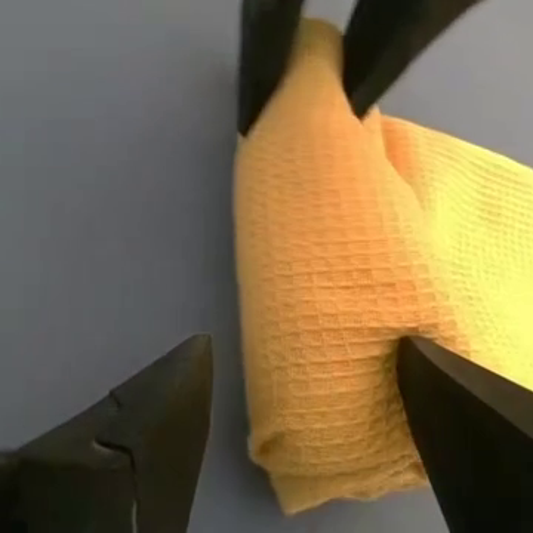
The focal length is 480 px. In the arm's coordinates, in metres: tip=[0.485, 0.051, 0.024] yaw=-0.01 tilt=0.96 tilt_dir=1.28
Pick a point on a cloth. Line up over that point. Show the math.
Cloth: at (410, 237)
Where the gripper would land: (308, 350)
Error right in the image ≈ 0.020 m
Error up in the image ≈ 0.025 m
Image right, in the arm's axes = (cos(yaw), sin(yaw)) = (cos(-0.01), sin(-0.01)) = (1.000, -0.010)
Image up, in the arm's axes = (-sin(yaw), cos(yaw)) = (0.010, 1.000)
Move = error right * image right + error up * image up = 0.020 * (1.000, -0.010) + 0.025 * (0.010, 1.000) = (0.020, 0.025) m
Goal = tip + move = (0.485, 0.051) + (0.020, 0.025) = (0.505, 0.076) m
Distance to move = sqrt(0.020^2 + 0.025^2) = 0.032 m
Lined up already (within 0.02 m)? 0.032 >= 0.02, so no
